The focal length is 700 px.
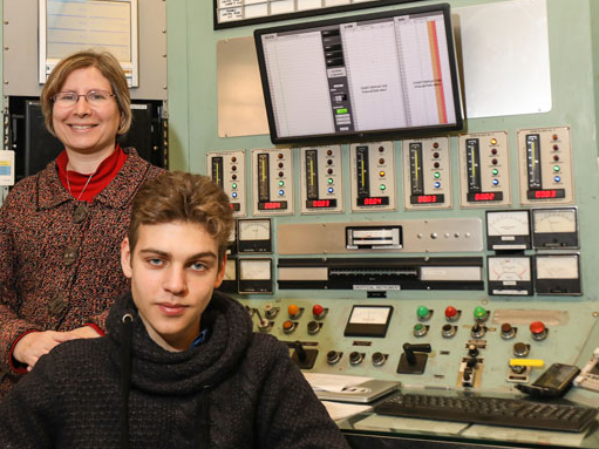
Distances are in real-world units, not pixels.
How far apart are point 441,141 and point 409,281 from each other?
53 cm

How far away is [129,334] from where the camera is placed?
1398 mm

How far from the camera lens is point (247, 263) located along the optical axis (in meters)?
2.86

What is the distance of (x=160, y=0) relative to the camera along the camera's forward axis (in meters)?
2.99

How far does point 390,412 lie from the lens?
188cm

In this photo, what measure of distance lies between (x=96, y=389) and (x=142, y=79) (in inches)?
72.4

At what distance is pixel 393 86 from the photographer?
253cm

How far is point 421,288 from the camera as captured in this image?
8.46ft

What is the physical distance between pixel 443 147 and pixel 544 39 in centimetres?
51

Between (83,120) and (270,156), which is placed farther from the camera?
(270,156)

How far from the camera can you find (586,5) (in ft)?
7.95

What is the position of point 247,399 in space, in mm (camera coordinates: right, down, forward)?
(-104, 352, 1429)

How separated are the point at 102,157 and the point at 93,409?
0.83 meters

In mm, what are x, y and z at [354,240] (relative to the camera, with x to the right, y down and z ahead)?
(210, 62, 2684)

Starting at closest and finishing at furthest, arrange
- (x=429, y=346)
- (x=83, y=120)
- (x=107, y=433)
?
(x=107, y=433) < (x=83, y=120) < (x=429, y=346)

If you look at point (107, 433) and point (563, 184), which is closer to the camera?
point (107, 433)

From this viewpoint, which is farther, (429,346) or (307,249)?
(307,249)

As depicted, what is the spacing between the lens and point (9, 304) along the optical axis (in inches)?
74.6

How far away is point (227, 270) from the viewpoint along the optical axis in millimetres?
2883

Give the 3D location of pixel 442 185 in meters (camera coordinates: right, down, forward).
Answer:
(0.53, -0.14, 2.59)

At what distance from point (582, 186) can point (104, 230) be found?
5.21 ft

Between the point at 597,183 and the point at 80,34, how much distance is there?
2074 millimetres

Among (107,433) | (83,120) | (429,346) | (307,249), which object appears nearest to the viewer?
(107,433)
